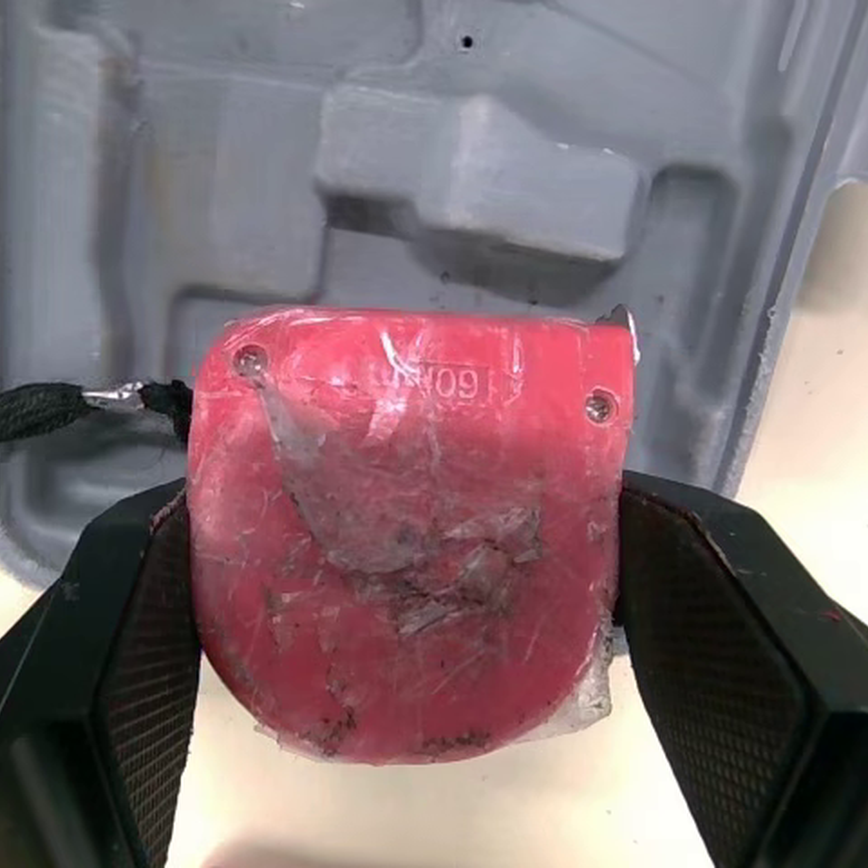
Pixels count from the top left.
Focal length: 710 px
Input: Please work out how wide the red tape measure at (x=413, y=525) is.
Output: 5.3 centimeters.
